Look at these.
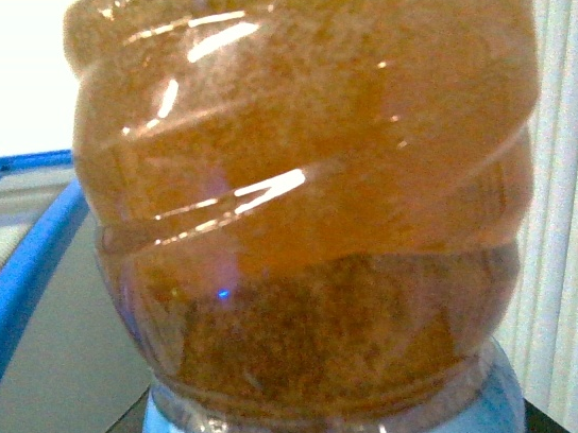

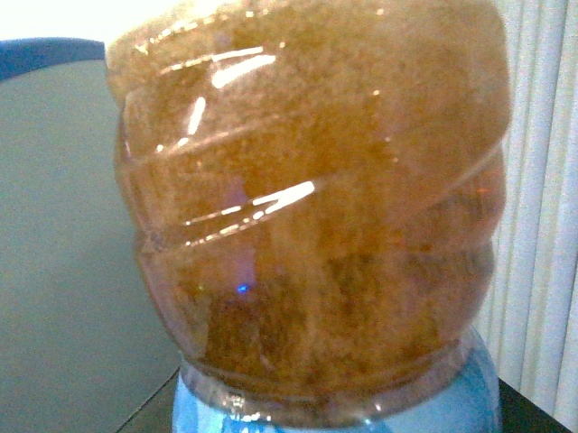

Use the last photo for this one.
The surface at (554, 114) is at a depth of 13 in.
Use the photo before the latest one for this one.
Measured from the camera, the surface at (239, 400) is 4 in away.
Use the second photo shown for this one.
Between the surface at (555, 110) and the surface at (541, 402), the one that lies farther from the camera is the surface at (541, 402).
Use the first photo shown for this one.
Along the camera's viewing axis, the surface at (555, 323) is 16 in out.
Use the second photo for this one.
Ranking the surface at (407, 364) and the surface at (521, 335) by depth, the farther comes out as the surface at (521, 335).
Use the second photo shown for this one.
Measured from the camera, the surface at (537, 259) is 14 in away.
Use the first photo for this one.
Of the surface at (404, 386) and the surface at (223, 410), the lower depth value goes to the surface at (223, 410).
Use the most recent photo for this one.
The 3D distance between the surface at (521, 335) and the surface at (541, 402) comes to 3 in.
